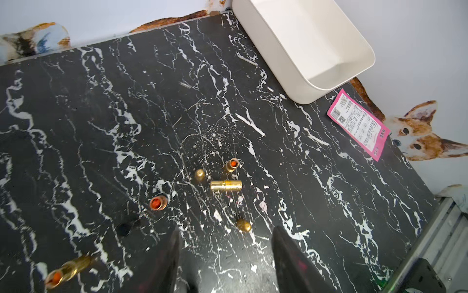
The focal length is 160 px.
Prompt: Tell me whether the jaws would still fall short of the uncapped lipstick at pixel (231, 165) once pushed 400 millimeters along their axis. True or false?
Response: false

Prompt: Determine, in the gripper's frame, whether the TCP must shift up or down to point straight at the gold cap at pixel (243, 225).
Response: In the end effector's frame, the vertical direction toward the gold cap at pixel (243, 225) is down.

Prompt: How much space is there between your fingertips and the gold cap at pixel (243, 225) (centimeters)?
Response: Looks like 19.8 centimeters.

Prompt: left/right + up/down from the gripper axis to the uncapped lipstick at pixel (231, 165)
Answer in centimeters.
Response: It's 0.5 centimeters right and 6.9 centimeters down in the gripper's frame.

